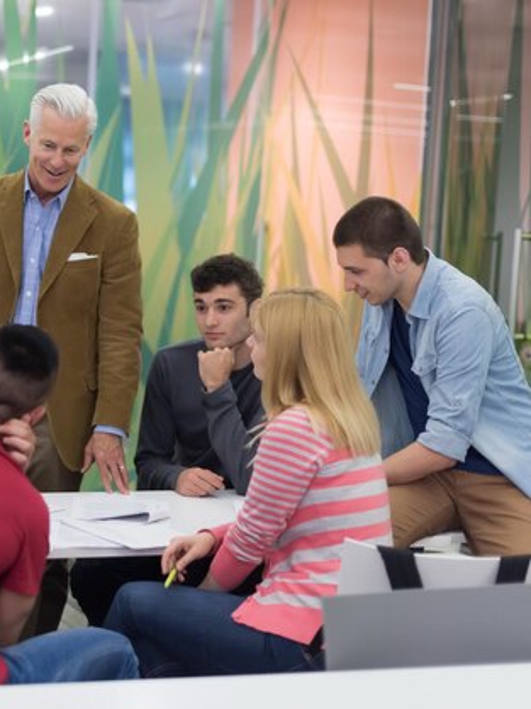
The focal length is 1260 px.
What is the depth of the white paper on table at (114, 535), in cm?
305.5
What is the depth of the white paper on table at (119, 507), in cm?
322.3
